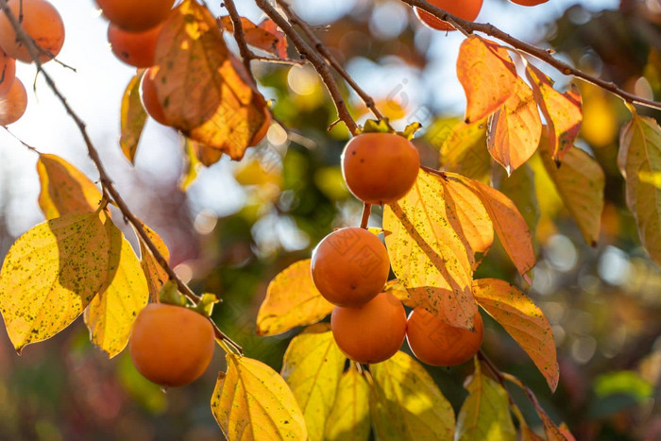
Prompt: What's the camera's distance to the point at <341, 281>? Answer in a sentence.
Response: The estimated depth of the point at <341, 281> from the camera is 0.679 metres.

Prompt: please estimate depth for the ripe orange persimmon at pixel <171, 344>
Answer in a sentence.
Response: By my estimate, the ripe orange persimmon at pixel <171, 344> is 0.656 metres from the camera.

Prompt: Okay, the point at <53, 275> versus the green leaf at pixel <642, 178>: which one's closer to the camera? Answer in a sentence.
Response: The nearer to the camera, of the point at <53, 275> and the green leaf at pixel <642, 178>, is the point at <53, 275>.

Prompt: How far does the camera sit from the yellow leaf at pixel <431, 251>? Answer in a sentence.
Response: From where the picture was taken, the yellow leaf at pixel <431, 251> is about 0.721 metres away.

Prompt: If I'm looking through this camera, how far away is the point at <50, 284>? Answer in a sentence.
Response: The point at <50, 284> has a depth from the camera of 0.711 metres.

